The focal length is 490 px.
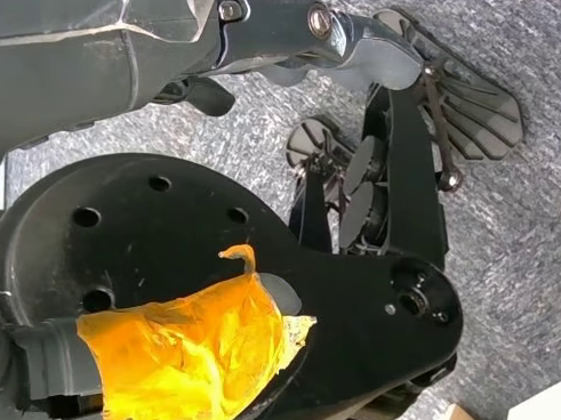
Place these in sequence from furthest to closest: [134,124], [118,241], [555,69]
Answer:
1. [134,124]
2. [555,69]
3. [118,241]

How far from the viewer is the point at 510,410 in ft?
2.64

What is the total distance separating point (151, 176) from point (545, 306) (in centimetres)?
67.0

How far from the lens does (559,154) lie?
0.60 m

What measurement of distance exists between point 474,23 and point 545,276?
35.8 centimetres

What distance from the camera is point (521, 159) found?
2.058 ft

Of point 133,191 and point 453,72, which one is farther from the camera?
point 453,72

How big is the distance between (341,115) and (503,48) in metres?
0.24

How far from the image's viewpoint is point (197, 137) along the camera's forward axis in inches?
36.00

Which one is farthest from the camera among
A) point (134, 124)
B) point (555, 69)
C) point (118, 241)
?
point (134, 124)

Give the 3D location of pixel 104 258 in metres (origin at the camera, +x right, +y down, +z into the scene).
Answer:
(-0.062, 0.017, 0.174)

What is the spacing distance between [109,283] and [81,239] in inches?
0.80

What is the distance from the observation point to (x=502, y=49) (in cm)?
58.5

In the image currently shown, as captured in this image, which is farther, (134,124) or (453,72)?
(134,124)

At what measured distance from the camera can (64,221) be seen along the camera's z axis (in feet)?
0.58

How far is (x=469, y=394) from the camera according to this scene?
83.8cm

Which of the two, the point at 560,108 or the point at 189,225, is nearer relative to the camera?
the point at 189,225

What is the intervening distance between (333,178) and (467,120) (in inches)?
8.31

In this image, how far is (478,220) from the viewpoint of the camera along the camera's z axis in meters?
0.69

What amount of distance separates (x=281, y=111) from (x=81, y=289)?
659 millimetres

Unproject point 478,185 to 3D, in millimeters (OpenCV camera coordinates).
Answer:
(273, -34, 673)

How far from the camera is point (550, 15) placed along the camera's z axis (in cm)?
54.5

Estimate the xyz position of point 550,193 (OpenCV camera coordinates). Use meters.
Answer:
(0.348, -0.021, 0.625)
